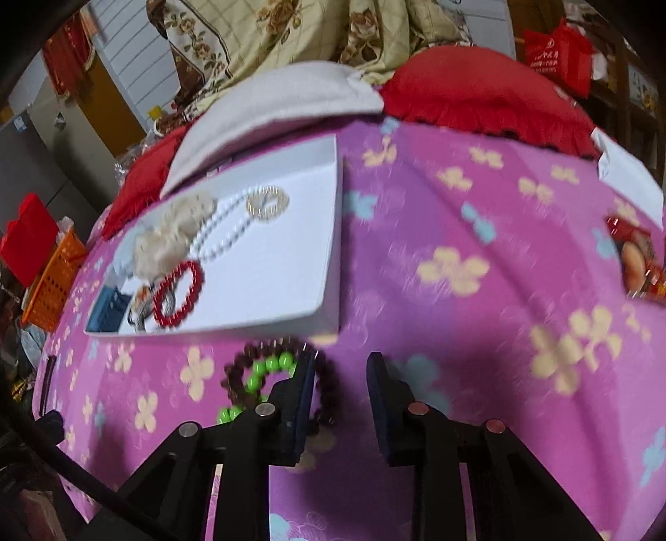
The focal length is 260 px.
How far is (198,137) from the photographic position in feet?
1.11

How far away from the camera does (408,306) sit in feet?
0.48

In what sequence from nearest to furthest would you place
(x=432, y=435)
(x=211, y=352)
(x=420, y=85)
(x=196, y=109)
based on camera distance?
1. (x=432, y=435)
2. (x=211, y=352)
3. (x=420, y=85)
4. (x=196, y=109)

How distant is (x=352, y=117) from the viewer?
0.31 meters

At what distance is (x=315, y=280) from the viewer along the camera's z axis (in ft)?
0.58

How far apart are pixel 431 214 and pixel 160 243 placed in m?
0.27

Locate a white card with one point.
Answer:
(629, 178)

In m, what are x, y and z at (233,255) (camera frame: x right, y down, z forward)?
(-0.093, -0.037, 0.219)

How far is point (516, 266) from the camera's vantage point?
124 millimetres

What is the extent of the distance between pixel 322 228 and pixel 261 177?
0.437 feet

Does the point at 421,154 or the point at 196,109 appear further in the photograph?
the point at 196,109

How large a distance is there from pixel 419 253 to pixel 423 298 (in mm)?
35

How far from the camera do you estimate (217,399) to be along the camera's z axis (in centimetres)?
14.8

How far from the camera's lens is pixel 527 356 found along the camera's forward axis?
0.11 metres

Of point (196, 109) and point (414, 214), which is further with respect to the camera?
point (196, 109)

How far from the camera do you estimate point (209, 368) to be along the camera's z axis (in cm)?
16.3

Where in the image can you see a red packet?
[639,261]

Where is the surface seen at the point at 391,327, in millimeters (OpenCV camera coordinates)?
(32, 18, 141)

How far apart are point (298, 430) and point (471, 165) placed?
0.25m
